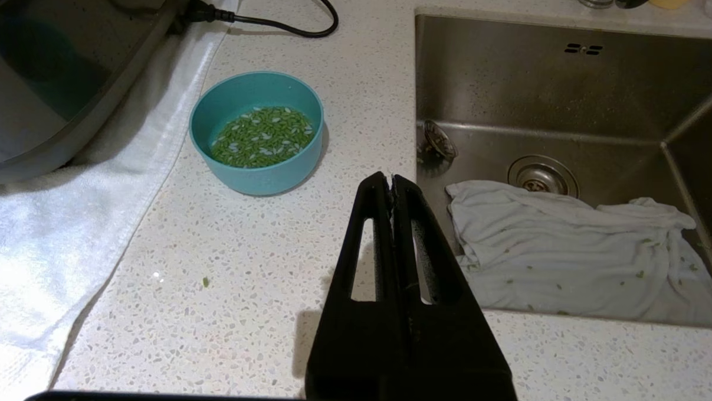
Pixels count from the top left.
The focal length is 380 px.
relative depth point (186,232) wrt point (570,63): -8 inches
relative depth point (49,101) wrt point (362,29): -8 inches
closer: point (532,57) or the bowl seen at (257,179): the bowl seen at (257,179)
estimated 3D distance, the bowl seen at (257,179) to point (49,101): 6 inches
